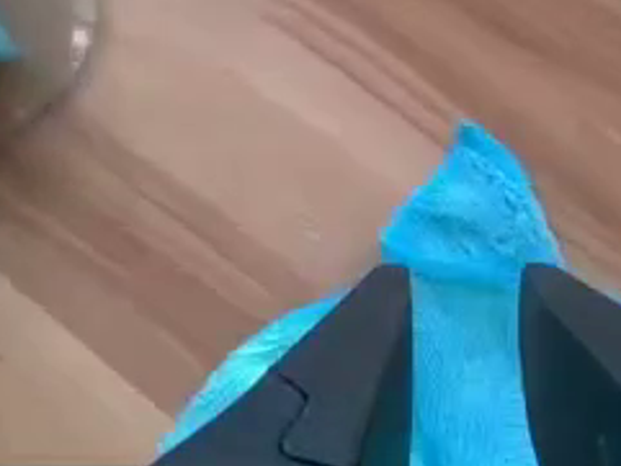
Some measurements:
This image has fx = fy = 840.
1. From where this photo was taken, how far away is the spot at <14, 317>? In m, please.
0.256 m
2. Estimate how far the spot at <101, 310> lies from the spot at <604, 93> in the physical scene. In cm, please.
15.1 cm
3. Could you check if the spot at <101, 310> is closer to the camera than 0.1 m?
No
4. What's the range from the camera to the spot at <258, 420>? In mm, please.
66 mm
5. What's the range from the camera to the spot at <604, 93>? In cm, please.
20.6 cm
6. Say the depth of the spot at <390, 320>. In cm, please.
8.6 cm
